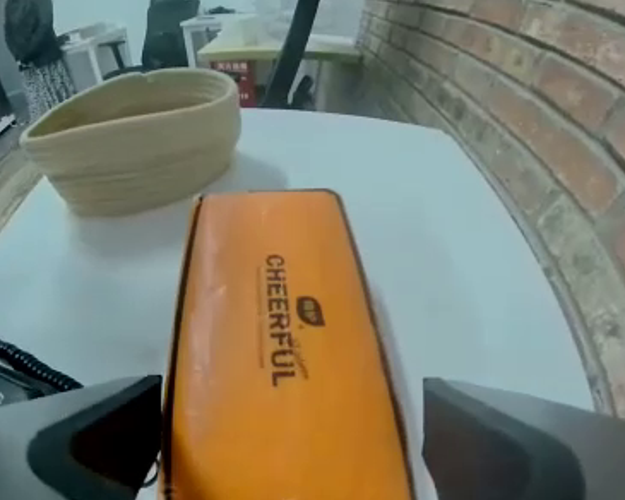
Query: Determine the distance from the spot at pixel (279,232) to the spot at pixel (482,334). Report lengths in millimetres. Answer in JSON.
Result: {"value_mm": 181}
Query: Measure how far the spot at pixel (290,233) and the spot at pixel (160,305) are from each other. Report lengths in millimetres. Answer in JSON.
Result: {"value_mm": 121}
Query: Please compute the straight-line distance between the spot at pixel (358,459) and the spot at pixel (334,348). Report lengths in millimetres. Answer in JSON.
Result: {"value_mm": 38}
